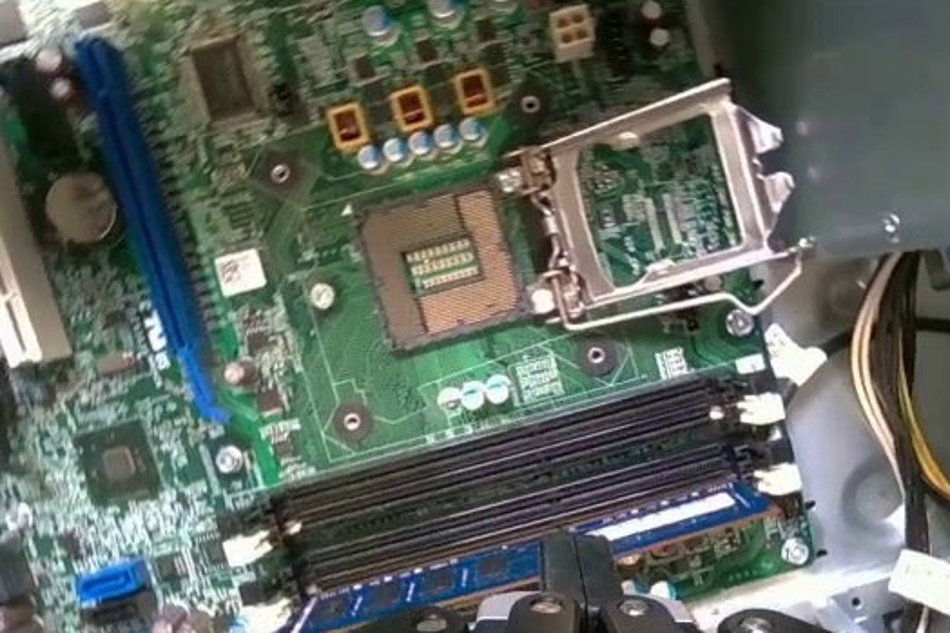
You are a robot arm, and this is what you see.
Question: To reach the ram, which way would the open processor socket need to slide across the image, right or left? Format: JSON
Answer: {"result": "right"}

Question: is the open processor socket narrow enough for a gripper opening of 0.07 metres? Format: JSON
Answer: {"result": true}

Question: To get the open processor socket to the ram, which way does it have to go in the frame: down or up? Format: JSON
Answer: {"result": "down"}

